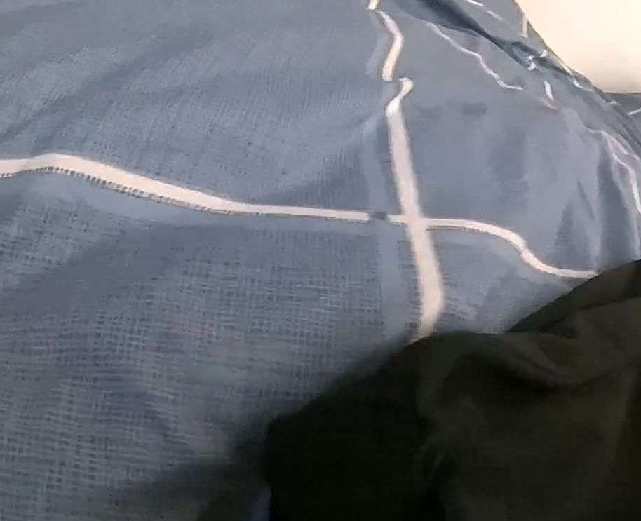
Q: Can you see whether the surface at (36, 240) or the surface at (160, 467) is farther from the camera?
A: surface at (36, 240)
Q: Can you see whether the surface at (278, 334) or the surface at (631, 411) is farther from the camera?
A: surface at (631, 411)
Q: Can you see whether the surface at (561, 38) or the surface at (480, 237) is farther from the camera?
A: surface at (561, 38)
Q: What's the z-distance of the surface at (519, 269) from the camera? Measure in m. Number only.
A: 0.191
